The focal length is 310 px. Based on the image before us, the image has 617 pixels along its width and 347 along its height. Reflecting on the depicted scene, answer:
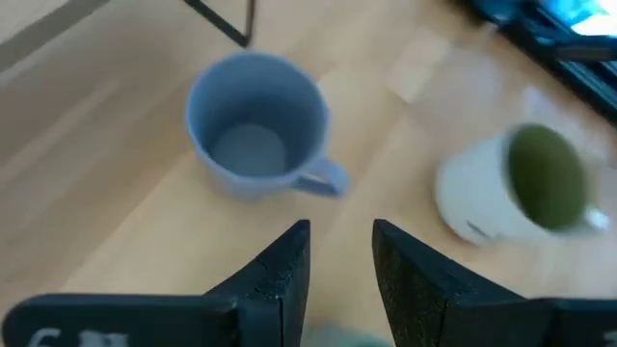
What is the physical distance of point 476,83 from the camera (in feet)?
1.26

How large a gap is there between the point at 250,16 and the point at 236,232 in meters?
0.22

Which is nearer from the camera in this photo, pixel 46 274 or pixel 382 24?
pixel 46 274

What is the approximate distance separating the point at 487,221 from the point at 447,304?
24.0cm

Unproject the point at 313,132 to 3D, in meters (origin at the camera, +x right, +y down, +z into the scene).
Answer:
(0.002, -0.031, 0.219)

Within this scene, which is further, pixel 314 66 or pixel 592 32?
pixel 592 32

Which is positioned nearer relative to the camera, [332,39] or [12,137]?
[12,137]

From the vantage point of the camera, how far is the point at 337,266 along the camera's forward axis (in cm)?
27.8

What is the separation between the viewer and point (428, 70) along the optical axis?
1.212 ft

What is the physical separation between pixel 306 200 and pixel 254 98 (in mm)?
102

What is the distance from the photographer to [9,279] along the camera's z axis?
0.21 m

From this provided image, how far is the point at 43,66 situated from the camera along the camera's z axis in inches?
10.04

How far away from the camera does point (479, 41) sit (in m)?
0.41

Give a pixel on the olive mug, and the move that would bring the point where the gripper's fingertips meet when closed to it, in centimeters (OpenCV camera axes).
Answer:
[540, 188], offset (21.2, -0.7, 19.0)

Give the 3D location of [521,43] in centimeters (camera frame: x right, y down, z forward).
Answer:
(28.5, -18.0, 41.9)

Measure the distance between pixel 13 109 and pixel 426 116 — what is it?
0.38 metres

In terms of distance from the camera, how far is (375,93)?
0.34 meters

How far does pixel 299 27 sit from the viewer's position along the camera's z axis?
1.102 ft
